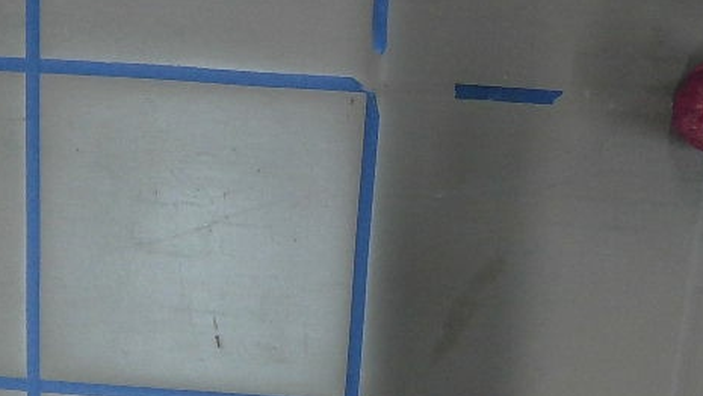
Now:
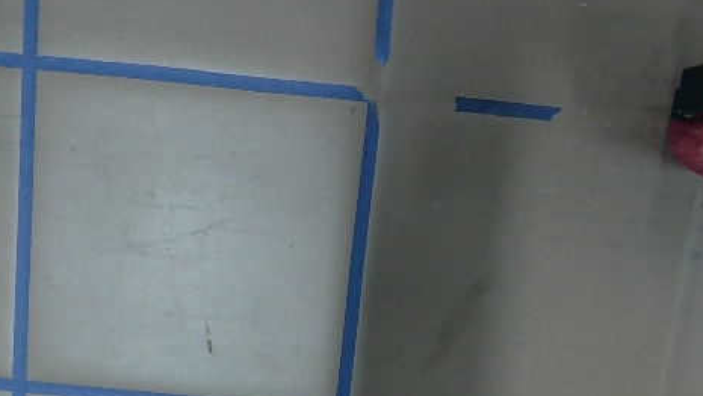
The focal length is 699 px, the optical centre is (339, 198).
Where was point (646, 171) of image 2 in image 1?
[652, 152]
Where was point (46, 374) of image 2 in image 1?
[58, 372]
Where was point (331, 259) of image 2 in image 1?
[336, 251]
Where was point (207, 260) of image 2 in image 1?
[213, 256]
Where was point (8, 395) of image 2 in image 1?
[22, 394]
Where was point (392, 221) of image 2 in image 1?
[395, 211]
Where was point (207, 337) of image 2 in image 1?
[215, 333]
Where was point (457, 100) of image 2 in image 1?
[457, 87]
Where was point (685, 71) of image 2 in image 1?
[688, 49]
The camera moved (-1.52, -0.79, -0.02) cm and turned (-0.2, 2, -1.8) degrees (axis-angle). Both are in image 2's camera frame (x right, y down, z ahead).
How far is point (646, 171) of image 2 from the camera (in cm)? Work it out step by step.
In image 1: (652, 152)
Lens distortion: small
Corrected for the turn = (652, 152) rotated by (0.2, -2, 1.8) degrees = (625, 160)
Shift in x = 625 - 646 = -21 px
Pixels from centre = 625 - 339 = 286 px
Depth = (focal length * move right - pixels from centre * move ahead) / shift = (699 * (-1.52) - 286 * (-0.02)) / (-21) = (-1062.48 - (-5.72)) / (-21) = -1056.76 / (-21) = 50.3 cm
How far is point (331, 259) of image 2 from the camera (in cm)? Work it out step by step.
In image 1: (336, 251)
Lens distortion: small
Corrected for the turn = (336, 251) rotated by (0.2, -2, 1.8) degrees = (310, 248)
Shift in x = 310 - 331 = -21 px
Pixels from centre = 310 - 339 = -29 px
Depth = (focal length * move right - pixels from centre * move ahead) / shift = (699 * (-1.52) - (-29) * (-0.02)) / (-21) = (-1062.48 - 0.58) / (-21) = -1063.06 / (-21) = 50.6 cm
